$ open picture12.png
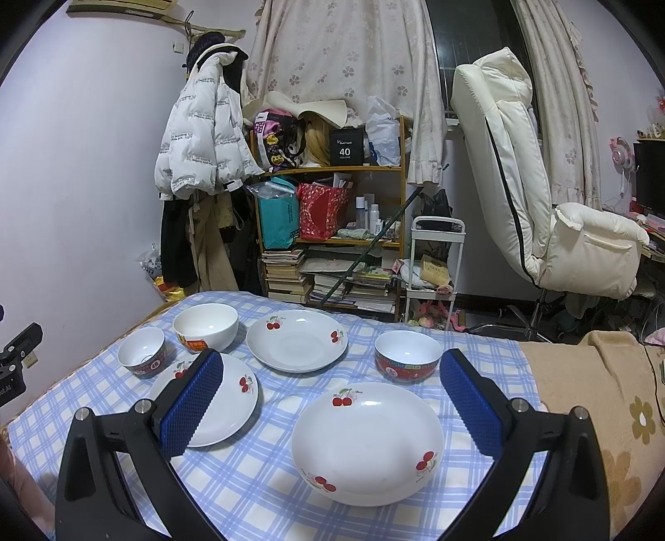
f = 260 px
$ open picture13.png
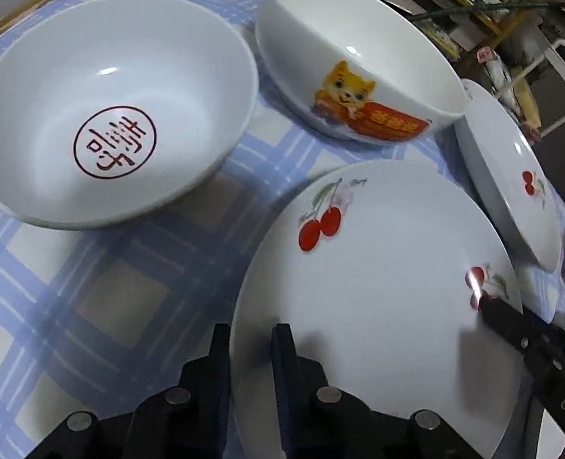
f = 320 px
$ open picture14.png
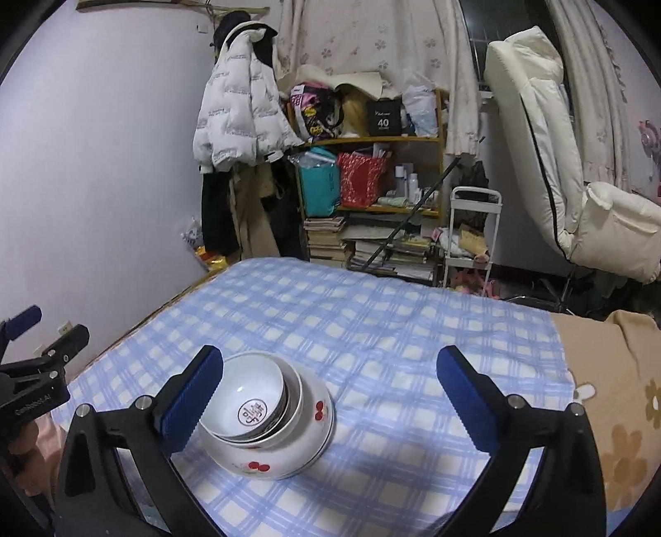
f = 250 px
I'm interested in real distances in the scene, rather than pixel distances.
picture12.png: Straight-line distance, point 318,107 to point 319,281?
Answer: 0.866 m.
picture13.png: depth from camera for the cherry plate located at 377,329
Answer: 0.149 m.
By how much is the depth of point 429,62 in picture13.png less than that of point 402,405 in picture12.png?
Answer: 0.130 m.
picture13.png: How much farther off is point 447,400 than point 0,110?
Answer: 0.061 m.
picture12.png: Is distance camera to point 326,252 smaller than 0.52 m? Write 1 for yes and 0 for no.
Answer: 0
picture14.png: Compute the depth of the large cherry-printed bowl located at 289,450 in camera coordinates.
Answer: 0.257 m.
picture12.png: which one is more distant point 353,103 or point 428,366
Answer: Point 353,103.
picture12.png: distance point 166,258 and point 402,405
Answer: 1.210 m.
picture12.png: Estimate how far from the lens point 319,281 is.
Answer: 1.227 m.
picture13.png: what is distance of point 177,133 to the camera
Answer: 0.139 m.
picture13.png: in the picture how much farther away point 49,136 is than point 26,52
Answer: 0.027 m.
